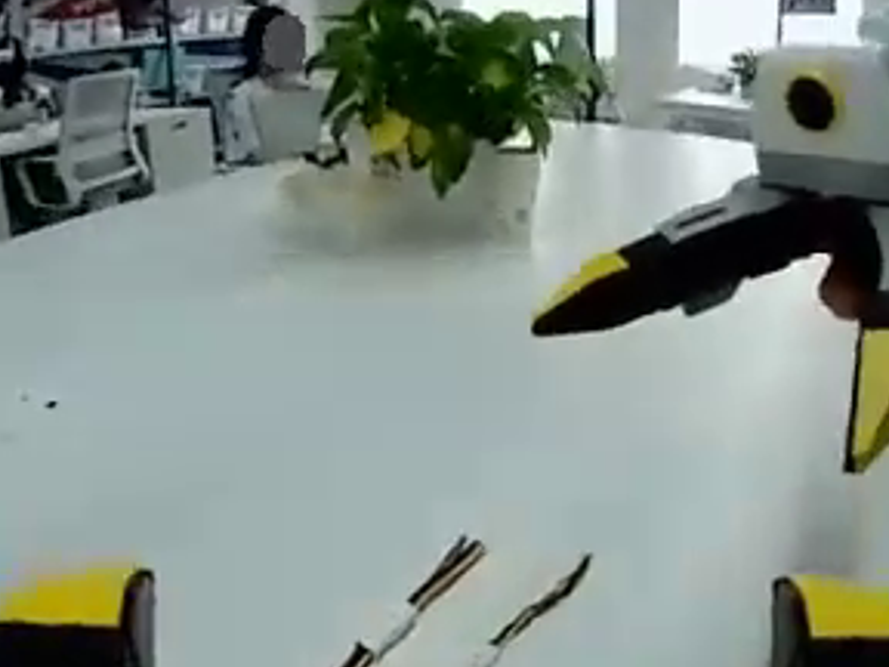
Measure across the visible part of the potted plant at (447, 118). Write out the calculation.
Actual size ~ 26.4 cm
Opposite edges: (427, 216), (469, 13)
Size in the image = sqrt((469 - 427)**2 + (216 - 13)**2) = 207 px
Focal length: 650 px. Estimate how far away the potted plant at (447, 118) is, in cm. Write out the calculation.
Depth = focal length * actual size / size in the image = 650 * 26.4 / 207 = 82.9 cm
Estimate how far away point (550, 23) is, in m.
0.76
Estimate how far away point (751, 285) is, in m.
0.70
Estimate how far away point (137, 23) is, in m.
3.80
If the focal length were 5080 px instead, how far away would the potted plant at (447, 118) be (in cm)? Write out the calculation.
Depth = focal length * actual size / size in the image = 5080 * 26.4 / 207 = 647.9 cm
